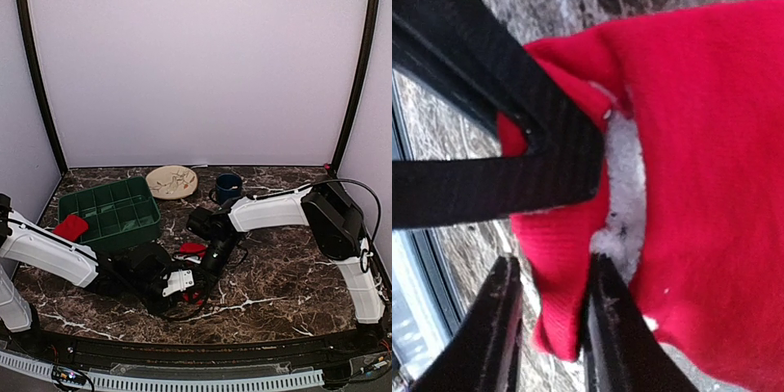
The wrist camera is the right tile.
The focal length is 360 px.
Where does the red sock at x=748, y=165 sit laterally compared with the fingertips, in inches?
right by 1.2 in
